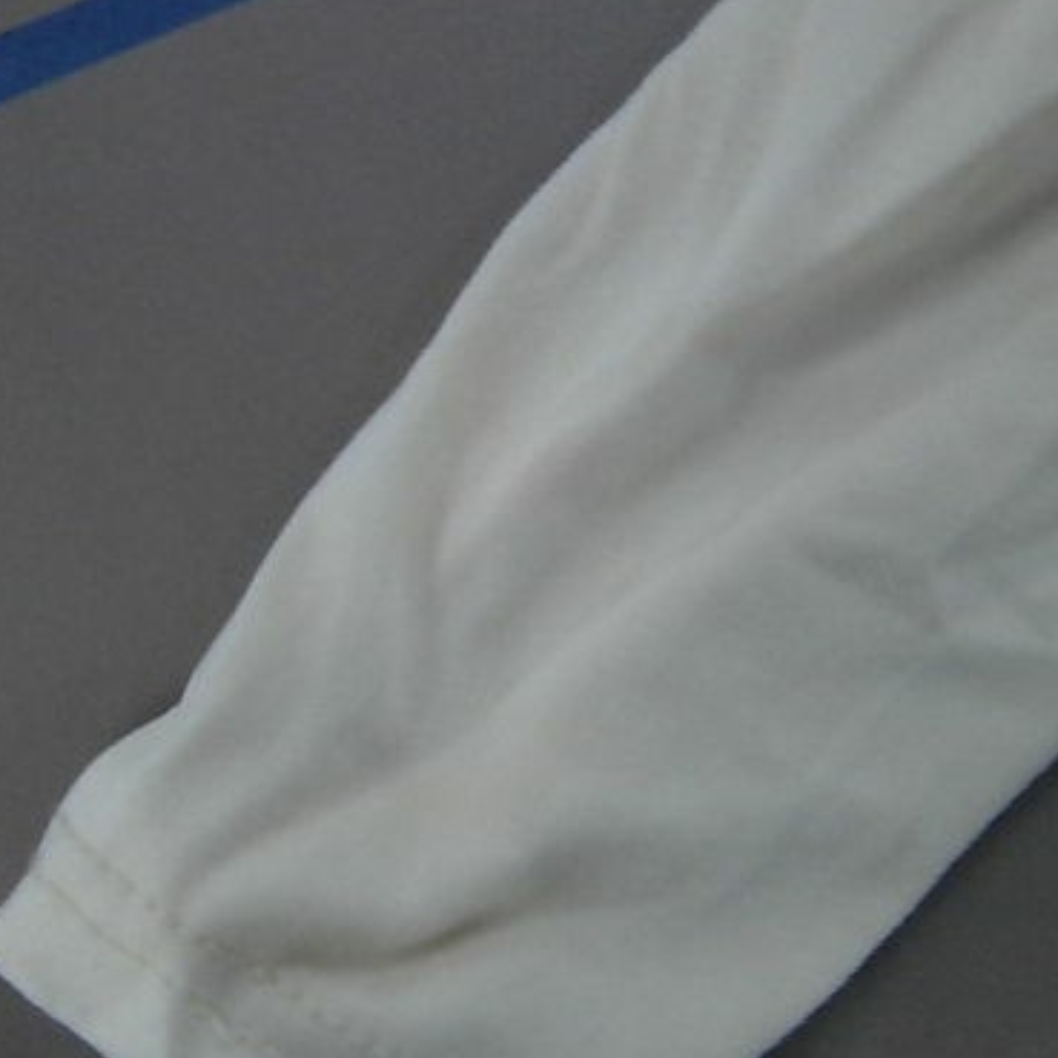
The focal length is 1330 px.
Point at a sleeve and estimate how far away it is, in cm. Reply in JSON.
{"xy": [815, 451], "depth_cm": 16.6}
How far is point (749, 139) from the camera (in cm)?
17.3
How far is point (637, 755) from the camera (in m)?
0.159
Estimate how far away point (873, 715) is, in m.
0.160
